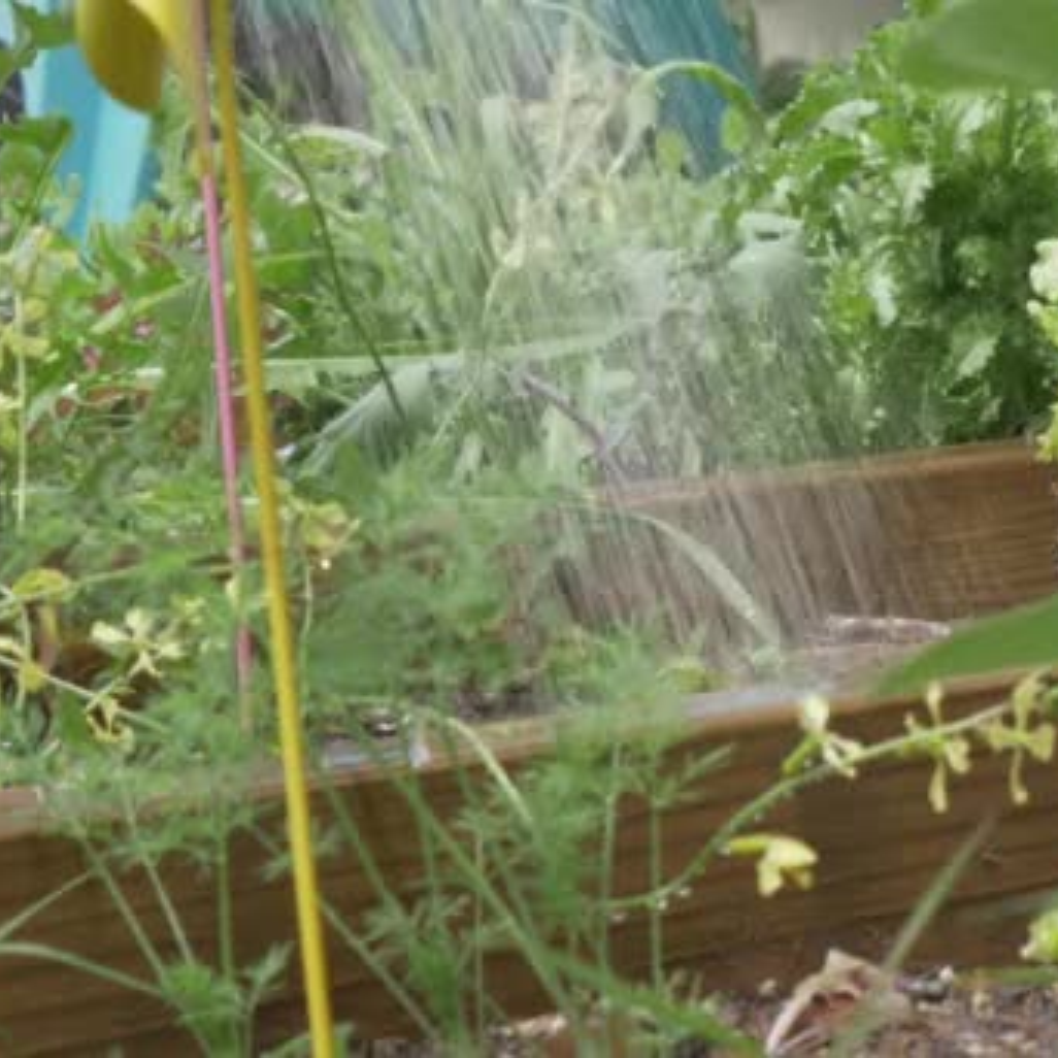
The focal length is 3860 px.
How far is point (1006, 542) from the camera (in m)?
1.666
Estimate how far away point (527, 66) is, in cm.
183.8
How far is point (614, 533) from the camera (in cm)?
155.7
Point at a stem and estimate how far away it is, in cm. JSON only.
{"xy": [799, 787], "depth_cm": 126.5}
